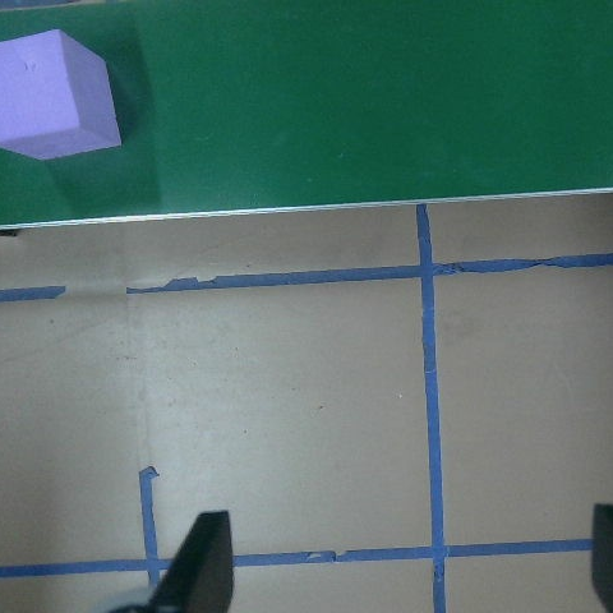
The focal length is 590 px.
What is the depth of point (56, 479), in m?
0.511
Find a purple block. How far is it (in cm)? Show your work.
Pixel: (42, 86)
Opposite edges: (31, 35), (55, 157)
Apparent size = sqrt((55 - 31)^2 + (157 - 35)^2) = 124 px
Physical size ≈ 7.6 cm
Distance = focal length * physical size / apparent size = 590 * 7.6 / 124 = 36.2 cm
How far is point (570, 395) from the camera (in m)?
0.498
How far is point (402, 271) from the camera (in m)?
0.493
